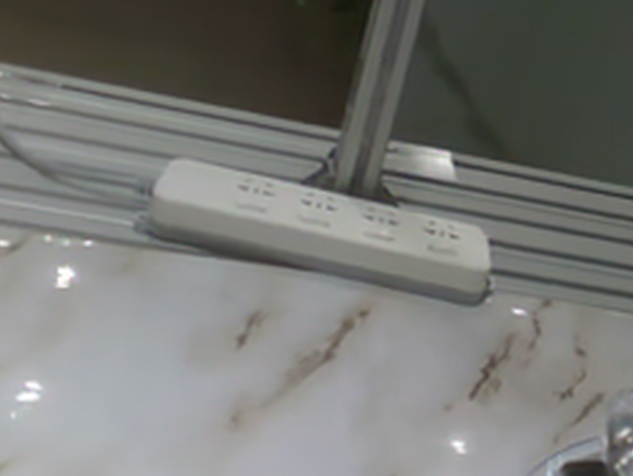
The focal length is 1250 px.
(1) How far does the white power strip @ (x=228, y=211) lie from the point of view of this shot? (in millimeters) Use a full sentence.
Solution: Relative to the camera, the white power strip @ (x=228, y=211) sits at a depth of 793 millimetres.
